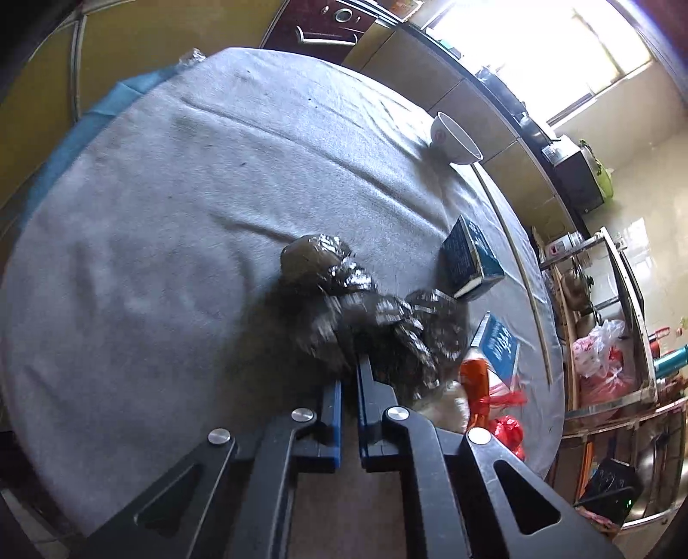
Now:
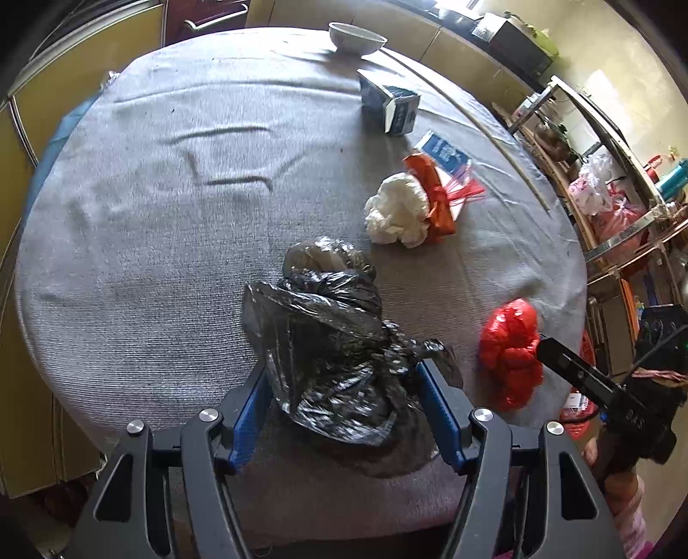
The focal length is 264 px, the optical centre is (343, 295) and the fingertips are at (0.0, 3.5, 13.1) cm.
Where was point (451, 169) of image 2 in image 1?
[501, 373]
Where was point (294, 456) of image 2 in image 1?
out of view
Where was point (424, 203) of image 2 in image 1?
[465, 420]
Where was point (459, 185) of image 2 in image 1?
[503, 390]
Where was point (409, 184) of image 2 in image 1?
[458, 399]
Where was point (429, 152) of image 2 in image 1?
[486, 349]
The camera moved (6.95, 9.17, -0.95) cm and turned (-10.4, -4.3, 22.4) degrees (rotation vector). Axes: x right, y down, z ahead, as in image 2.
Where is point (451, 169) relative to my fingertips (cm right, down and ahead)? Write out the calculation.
In image 1: (501, 373)
Lens distortion: too large to triangulate
Depth ≈ 19.3 cm
Right of the camera ≈ 9.2 cm
Down from the camera ≈ -10.7 cm
Offset = (right, down, depth) - fingertips = (9.2, -10.7, 19.3) - (0.0, 3.5, 13.1) = (9.2, -14.2, 6.2) cm
Between the fingers? no
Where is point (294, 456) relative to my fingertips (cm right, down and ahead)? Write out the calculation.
In image 1: out of view, so can't triangulate
Depth ≈ 12.5 cm
Right of the camera ≈ -2.7 cm
Down from the camera ≈ 8.9 cm
Offset = (right, down, depth) - fingertips = (-2.7, 8.9, 12.5) - (0.0, 3.5, 13.1) = (-2.7, 5.4, -0.6) cm
Between the fingers? no
